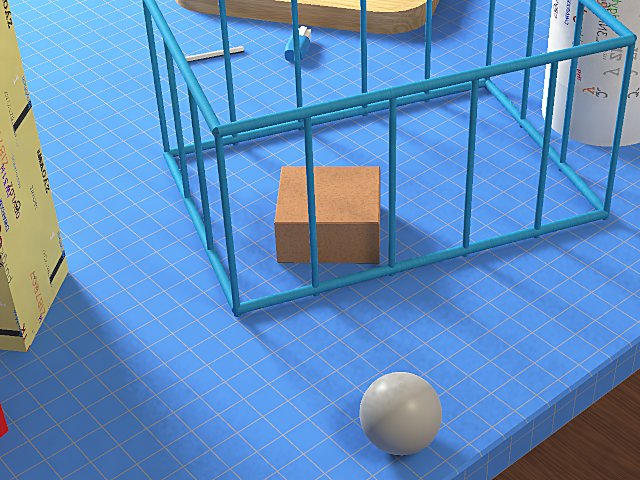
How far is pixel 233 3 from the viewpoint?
0.979 metres

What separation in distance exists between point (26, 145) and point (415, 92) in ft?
0.721

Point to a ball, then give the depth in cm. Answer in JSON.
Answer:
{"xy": [400, 413], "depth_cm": 58.2}

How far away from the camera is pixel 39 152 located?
26.49 inches

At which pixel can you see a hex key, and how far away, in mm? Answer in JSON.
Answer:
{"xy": [212, 55], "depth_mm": 932}

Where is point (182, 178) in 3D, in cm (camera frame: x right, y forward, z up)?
(-9.1, 76.8, 4.1)

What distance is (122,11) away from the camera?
1.001 metres

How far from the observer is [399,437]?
0.584 meters

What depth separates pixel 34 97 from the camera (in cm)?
89.7

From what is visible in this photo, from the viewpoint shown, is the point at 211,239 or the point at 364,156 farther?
the point at 364,156

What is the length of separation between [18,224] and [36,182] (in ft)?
0.106

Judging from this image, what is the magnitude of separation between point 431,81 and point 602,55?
0.621 ft

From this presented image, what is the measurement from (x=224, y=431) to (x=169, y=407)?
3.7 centimetres

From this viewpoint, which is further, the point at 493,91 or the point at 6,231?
the point at 493,91

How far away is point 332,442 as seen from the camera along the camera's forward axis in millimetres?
618

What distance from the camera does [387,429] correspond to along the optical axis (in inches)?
23.00

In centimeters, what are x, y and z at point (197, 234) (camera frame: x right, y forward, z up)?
(-8.0, 75.9, 0.4)

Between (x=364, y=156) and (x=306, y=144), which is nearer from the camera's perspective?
(x=306, y=144)

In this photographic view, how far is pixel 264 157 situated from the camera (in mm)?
824
